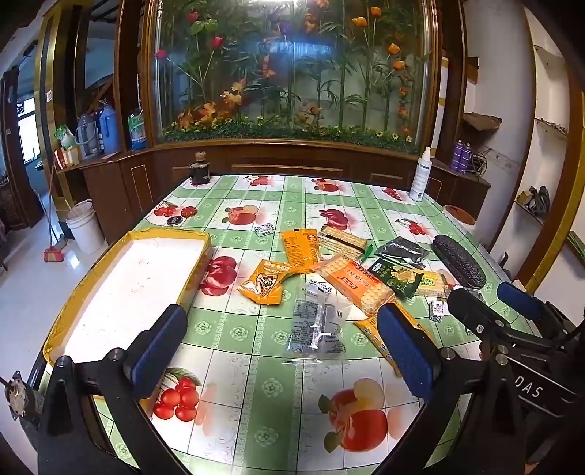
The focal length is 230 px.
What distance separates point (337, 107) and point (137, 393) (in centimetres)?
144.5

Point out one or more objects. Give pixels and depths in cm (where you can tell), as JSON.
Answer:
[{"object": "yellow-edged white tray", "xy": [127, 289], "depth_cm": 29.3}, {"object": "orange cracker pack", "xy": [357, 287], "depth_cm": 29.8}, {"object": "clear packet", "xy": [318, 323]}, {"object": "small orange bag", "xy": [261, 283], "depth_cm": 30.4}, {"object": "dark bottle", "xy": [199, 170], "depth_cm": 60.6}, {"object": "table", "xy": [263, 391], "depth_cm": 19.9}]

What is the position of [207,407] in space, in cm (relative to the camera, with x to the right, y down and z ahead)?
(-7.7, 17.5, 17.8)

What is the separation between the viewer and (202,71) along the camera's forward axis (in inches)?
39.53

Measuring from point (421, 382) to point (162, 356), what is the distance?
10.3cm

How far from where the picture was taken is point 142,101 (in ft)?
3.344

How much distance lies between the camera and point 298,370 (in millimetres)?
221

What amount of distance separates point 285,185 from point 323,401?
0.544 m

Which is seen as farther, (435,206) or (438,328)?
(435,206)

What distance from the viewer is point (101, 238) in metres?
1.479

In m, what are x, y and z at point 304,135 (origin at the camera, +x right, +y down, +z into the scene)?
(0.137, -0.619, 1.231)

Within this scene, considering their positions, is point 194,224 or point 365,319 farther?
point 194,224

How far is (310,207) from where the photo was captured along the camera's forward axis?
0.529 m

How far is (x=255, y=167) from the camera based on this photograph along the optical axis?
130.0 cm

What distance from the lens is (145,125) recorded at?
3.668ft

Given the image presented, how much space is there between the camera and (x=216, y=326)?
26.6 centimetres

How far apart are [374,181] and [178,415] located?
1465 mm

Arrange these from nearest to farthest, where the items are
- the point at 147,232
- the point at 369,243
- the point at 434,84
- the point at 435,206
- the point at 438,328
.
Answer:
the point at 438,328 → the point at 147,232 → the point at 369,243 → the point at 435,206 → the point at 434,84
